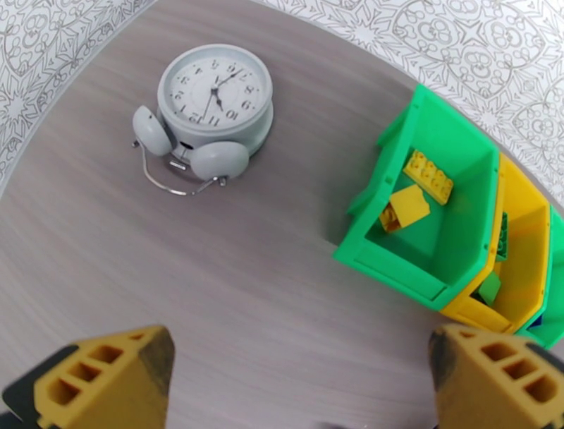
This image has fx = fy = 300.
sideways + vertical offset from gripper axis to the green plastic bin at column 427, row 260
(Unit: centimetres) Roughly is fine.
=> Move 14 cm to the right and 10 cm down.
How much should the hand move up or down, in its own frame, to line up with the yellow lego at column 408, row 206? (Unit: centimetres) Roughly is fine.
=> The up/down move of the end effector in its own frame that lines it up with the yellow lego at column 408, row 206 is 4 cm down.
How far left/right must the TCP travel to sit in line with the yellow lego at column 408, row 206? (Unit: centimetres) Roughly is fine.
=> 10 cm to the right, roughly.
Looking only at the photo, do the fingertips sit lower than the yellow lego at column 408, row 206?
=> Yes.
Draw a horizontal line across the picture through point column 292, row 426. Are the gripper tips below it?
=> No.
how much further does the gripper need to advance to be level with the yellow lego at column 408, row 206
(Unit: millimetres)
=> 171 mm forward.
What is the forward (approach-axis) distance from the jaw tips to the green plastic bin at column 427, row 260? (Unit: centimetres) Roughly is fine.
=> 17 cm forward.
